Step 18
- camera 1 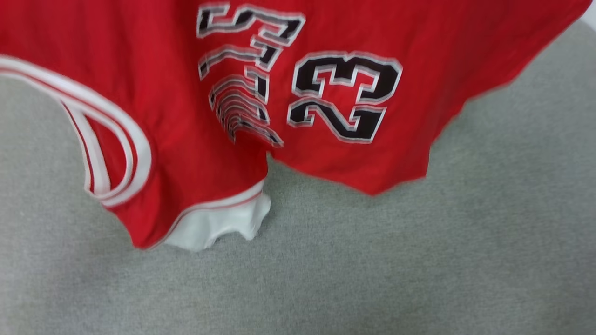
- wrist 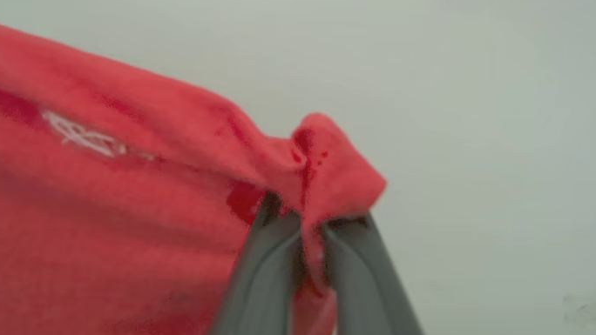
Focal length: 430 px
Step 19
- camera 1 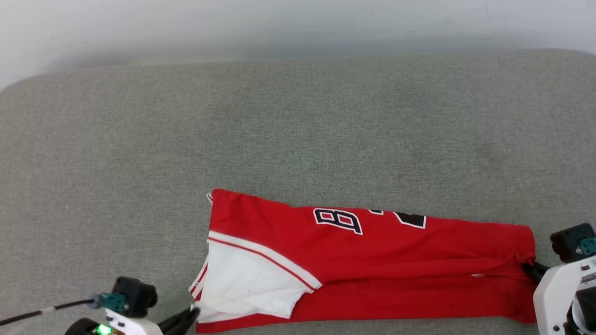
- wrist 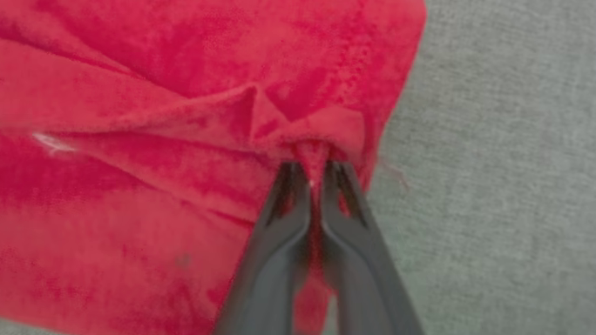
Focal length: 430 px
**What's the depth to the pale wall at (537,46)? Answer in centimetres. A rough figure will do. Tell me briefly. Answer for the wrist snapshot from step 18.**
That's 43 cm.

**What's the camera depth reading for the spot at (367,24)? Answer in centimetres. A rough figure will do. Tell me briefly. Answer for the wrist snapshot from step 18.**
I'd estimate 47 cm.

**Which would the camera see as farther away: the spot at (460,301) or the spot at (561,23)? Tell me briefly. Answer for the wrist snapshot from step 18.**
The spot at (460,301), by depth.

